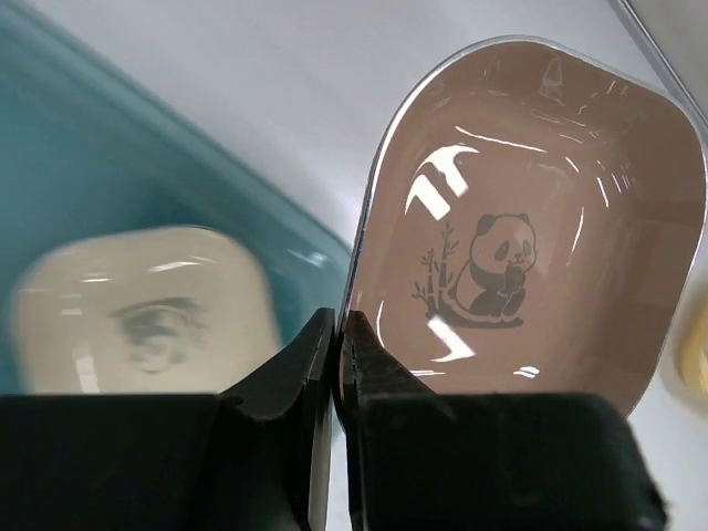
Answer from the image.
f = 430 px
Query: Judging by depth only, is the point at (491, 206) nearer to the viewer than the point at (229, 392)? (Y/N)
Result: N
Query: Can you estimate how far the point at (229, 392) is from the point at (349, 52) (cm)? Round it. Say it as you would aloud.
Result: thirty-three centimetres
Query: From the camera's point of view, is the point at (349, 52) more than 20 centimetres away? (Y/N)
Result: Y
Query: Please verify whether the lens is less than 20 centimetres from the point at (544, 19). (Y/N)
Result: N
Query: Quick sanity check: the point at (372, 254) more than 7.5 centimetres out from the camera? (Y/N)
Result: Y
